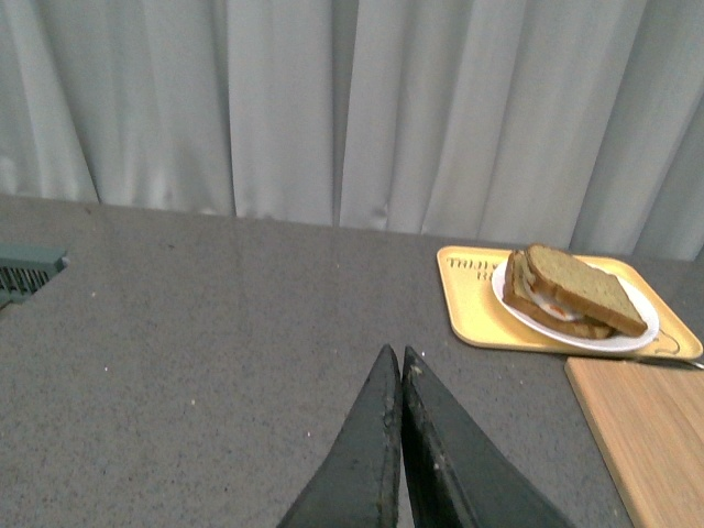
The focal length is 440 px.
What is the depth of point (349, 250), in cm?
70.1
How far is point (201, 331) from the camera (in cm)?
51.5
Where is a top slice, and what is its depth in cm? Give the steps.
Pixel: (590, 290)
Opposite edges: (527, 260), (639, 314)
Size in pixels = √((639 − 527)² + (314 − 260)²) = 124 px
Actual size ≈ 14.4 cm
Distance = focal length × actual size ÷ size in pixels = 440 × 14.4 ÷ 124 = 51.1 cm
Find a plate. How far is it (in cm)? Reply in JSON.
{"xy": [617, 343], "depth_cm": 50.4}
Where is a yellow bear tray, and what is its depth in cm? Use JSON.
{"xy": [482, 323], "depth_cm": 55.7}
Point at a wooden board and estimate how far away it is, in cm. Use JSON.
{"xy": [644, 411], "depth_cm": 43.5}
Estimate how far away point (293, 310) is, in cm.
56.1
